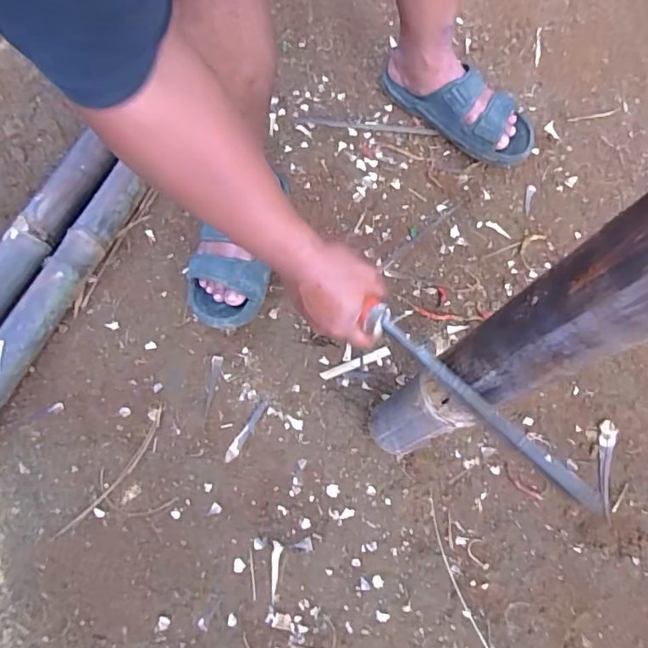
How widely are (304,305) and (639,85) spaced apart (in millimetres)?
826

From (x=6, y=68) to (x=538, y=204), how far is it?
923 millimetres

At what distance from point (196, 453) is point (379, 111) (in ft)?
2.121

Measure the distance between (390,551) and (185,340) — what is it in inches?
16.32

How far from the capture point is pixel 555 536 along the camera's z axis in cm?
66.6

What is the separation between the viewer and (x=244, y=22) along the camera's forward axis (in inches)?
19.96

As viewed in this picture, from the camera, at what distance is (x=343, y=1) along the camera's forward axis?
0.929 meters

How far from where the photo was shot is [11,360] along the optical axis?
2.232 feet

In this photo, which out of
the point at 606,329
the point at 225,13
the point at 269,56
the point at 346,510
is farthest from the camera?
the point at 346,510

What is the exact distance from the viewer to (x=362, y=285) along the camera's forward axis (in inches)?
19.17

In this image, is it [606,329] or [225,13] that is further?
[225,13]

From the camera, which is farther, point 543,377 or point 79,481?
point 79,481

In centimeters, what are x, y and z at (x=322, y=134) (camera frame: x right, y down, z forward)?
(-0.2, -32.7, 86.4)

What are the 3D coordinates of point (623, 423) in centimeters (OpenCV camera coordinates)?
(43.1, 14.2, 70.5)

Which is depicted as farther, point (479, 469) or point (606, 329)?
point (479, 469)

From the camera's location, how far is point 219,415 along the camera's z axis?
28.16 inches

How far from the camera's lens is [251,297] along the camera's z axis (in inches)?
28.01

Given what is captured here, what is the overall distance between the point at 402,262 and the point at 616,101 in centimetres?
51.1

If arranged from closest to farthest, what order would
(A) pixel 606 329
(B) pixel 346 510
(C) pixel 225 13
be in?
(A) pixel 606 329
(C) pixel 225 13
(B) pixel 346 510

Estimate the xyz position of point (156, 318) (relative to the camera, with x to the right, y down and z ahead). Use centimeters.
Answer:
(-25.2, -0.9, 75.8)

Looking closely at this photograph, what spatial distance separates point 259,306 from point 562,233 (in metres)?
0.507

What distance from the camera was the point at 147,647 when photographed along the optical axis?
2.064ft

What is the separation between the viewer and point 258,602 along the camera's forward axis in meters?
0.642
